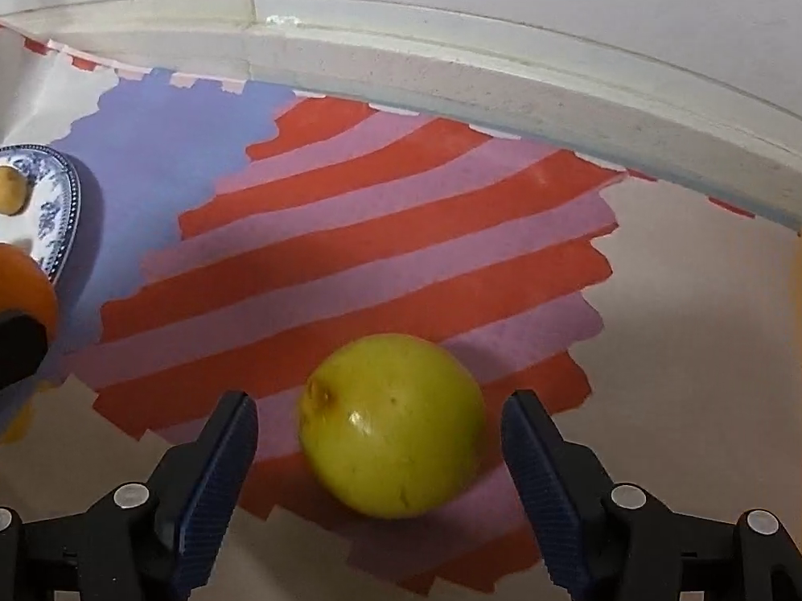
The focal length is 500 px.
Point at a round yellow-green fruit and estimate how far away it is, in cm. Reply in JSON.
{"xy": [392, 423], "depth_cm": 10.4}
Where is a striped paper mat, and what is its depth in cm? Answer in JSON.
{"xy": [372, 226], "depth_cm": 20.5}
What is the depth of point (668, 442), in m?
0.137
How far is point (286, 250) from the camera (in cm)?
19.7
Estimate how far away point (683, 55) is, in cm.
17.4
